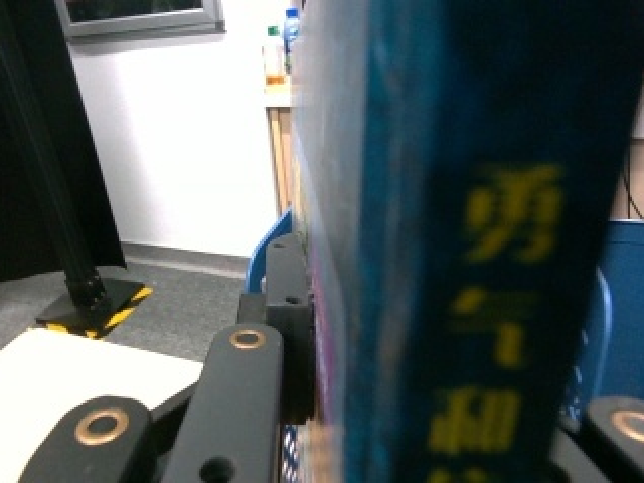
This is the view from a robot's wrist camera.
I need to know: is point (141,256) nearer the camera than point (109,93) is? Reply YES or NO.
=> NO.
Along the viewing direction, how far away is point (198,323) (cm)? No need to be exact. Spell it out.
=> One hundred fifty centimetres.
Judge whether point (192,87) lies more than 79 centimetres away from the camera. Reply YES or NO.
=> YES.
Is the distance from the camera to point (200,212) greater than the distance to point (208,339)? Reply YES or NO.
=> YES.
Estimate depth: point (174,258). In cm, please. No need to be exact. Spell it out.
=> One hundred eighty-four centimetres.
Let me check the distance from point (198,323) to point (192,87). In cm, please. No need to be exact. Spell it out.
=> Eighty-one centimetres.
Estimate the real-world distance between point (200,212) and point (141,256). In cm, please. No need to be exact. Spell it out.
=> Forty-one centimetres.
